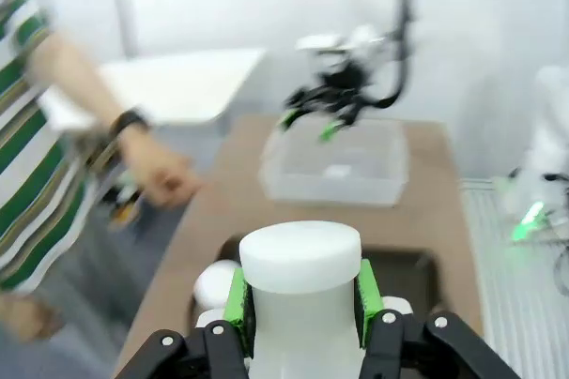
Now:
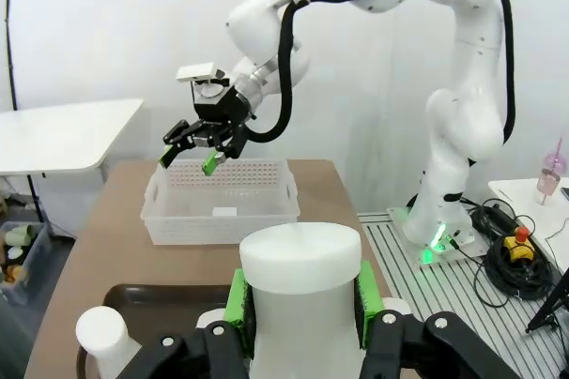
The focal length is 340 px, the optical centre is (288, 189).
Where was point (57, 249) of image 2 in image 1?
hidden
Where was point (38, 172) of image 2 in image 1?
[162, 122]
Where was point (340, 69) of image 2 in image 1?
[456, 30]
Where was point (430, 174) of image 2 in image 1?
[533, 150]
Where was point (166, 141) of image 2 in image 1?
[287, 105]
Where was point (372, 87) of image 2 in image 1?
[487, 50]
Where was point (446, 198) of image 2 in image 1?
[545, 176]
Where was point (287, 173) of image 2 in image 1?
[399, 138]
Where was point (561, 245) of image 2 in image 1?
out of view
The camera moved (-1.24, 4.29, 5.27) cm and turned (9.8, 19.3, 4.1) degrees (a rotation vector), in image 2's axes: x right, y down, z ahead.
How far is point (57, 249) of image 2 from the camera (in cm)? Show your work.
In image 1: hidden, so can't triangulate
Estimated depth: about 166.3 cm
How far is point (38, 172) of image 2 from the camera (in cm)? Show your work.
In image 1: (162, 122)
Lens distortion: too large to triangulate
Estimated depth: about 79.7 cm
